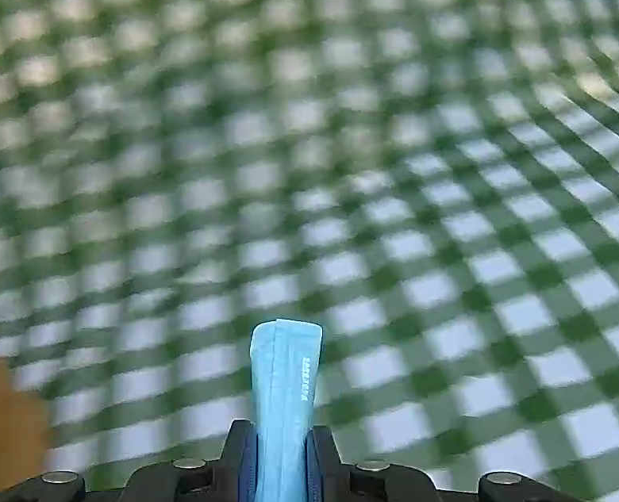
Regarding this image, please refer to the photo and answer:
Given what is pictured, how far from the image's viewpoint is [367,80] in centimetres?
61.3

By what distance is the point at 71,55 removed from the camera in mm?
607

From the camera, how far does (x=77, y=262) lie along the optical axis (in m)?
0.59

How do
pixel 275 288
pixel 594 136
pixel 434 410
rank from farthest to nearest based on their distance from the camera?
pixel 594 136
pixel 275 288
pixel 434 410

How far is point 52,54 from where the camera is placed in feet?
1.98

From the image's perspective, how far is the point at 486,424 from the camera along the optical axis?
0.34 meters

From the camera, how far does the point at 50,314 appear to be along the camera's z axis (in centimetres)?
56.6

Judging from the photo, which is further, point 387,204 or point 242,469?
point 387,204

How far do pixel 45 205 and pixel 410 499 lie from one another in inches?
23.19

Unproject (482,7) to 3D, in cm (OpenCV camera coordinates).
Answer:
(19.7, -28.0, 62.0)

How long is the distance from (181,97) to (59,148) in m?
0.16

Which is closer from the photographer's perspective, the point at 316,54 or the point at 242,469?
the point at 242,469

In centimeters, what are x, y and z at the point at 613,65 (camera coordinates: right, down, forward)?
(37.2, -23.3, 63.8)

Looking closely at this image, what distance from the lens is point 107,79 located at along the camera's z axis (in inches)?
24.27

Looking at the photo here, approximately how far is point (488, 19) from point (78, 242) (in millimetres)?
513

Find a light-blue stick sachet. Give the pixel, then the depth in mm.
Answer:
[284, 401], 134 mm

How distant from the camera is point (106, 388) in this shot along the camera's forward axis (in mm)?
462

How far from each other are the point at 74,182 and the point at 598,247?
50.5cm
